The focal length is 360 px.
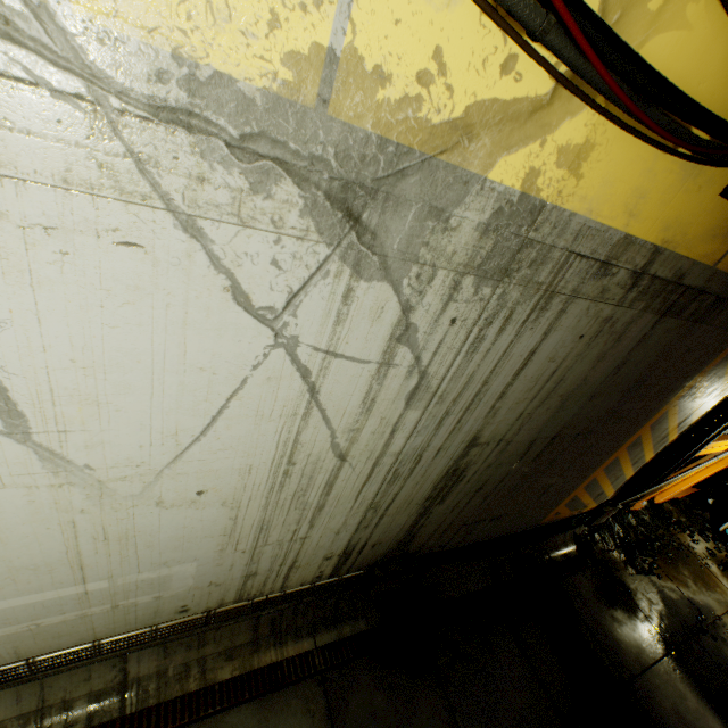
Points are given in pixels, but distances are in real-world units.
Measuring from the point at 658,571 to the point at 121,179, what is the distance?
34.8 feet

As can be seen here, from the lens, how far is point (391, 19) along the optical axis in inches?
49.5

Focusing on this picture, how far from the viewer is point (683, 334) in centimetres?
361

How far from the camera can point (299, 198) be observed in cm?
152

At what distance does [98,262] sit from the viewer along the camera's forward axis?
4.60 feet

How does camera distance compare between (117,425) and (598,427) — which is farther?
(598,427)

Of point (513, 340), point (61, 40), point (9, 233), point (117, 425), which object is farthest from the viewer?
point (513, 340)

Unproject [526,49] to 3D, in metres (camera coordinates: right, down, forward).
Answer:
(0.64, -1.24, 1.43)

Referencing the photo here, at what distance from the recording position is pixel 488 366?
2.77 metres

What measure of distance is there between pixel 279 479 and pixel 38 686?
3.27 meters

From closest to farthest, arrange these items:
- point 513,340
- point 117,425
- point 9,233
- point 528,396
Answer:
point 9,233, point 117,425, point 513,340, point 528,396

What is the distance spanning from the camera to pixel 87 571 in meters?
2.60

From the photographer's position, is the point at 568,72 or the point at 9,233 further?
the point at 568,72

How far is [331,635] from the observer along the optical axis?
4.72 meters

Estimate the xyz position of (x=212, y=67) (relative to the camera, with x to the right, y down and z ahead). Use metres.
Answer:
(-0.49, -0.95, 1.17)

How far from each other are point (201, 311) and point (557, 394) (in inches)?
125

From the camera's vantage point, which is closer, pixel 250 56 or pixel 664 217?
pixel 250 56

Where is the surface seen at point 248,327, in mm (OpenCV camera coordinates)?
(-576, -184, 1815)

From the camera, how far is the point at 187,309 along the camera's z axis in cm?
165

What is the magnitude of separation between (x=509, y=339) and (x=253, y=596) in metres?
3.70

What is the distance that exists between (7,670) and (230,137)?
4.46 meters

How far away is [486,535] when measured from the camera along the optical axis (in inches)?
218

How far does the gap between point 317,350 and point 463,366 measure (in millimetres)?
1151
